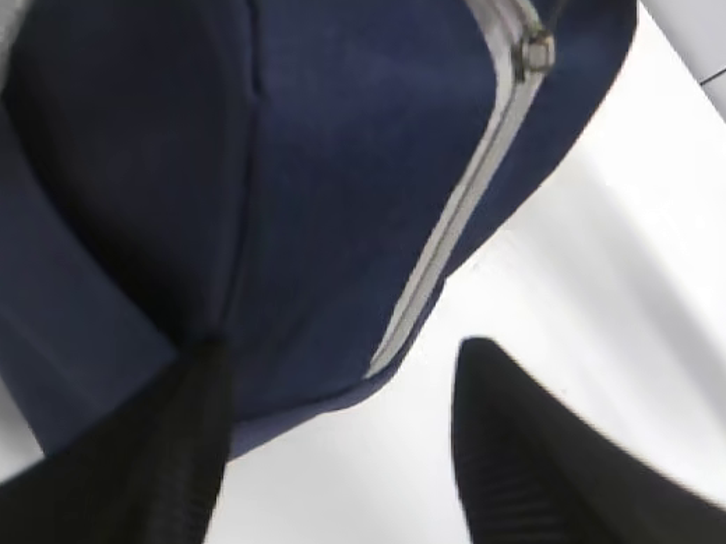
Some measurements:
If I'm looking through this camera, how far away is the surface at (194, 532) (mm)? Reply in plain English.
The camera is separated from the surface at (194, 532) by 101 mm.
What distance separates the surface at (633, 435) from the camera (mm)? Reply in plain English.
Along the camera's viewing axis, the surface at (633, 435) is 457 mm out.
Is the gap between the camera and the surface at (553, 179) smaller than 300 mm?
No.
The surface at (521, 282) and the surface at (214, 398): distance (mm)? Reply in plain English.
The distance of the surface at (521, 282) from the surface at (214, 398) is about 371 mm.
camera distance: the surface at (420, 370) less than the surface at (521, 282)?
Yes.
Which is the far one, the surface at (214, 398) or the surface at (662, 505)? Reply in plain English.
Comparing the surface at (214, 398) with the surface at (662, 505), the object at greater depth is the surface at (214, 398).
